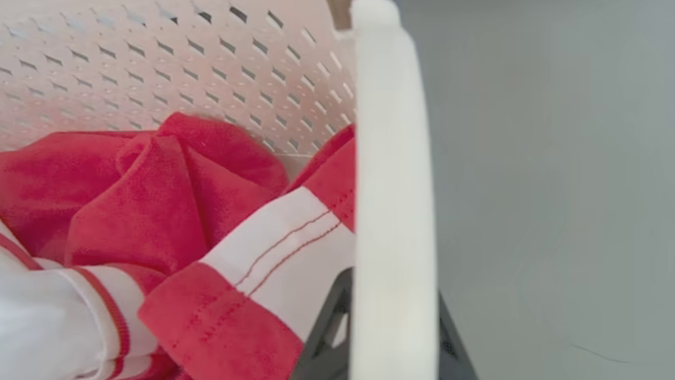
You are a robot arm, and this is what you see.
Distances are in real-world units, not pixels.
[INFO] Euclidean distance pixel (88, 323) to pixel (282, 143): 10.0 cm
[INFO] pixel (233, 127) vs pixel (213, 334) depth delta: 7.9 cm
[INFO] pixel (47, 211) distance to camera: 21.0 cm
